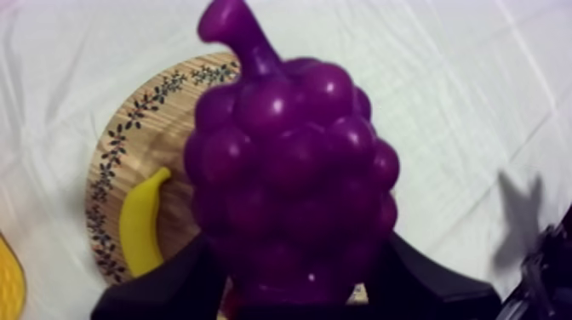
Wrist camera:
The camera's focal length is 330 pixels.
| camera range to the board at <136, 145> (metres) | 0.309 |
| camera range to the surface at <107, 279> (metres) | 0.283 |
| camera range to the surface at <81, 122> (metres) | 0.307 |
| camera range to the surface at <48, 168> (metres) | 0.293 |
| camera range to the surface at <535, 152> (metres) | 0.425 |
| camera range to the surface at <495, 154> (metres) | 0.403 |
